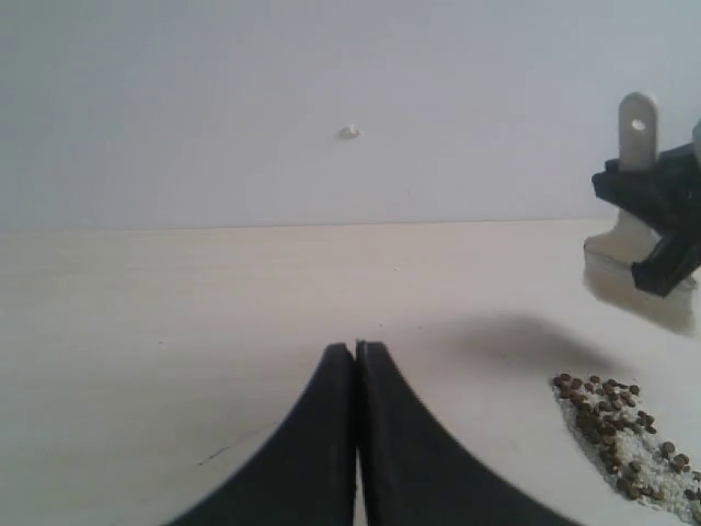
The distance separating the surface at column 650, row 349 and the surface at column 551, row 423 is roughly 16 cm.
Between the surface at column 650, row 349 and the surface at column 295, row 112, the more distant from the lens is the surface at column 295, row 112.
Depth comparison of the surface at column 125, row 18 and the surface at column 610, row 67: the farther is the surface at column 610, row 67.
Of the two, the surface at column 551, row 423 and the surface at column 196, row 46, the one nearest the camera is the surface at column 551, row 423.
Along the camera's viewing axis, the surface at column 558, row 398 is 45 cm out.
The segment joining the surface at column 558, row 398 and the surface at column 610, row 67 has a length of 44 cm.
